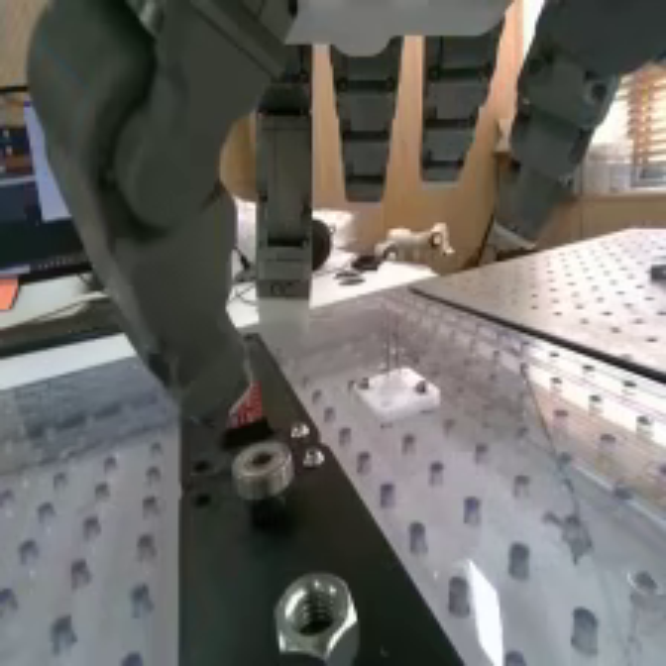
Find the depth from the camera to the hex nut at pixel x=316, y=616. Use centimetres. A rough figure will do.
roughly 10 centimetres
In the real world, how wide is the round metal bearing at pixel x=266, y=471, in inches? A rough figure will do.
roughly 1 inch
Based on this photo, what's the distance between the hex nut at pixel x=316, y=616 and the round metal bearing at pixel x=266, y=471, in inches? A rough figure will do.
roughly 2 inches
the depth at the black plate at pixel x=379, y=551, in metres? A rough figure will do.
roughly 0.13 metres
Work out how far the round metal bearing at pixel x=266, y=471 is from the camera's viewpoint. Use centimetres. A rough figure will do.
roughly 15 centimetres
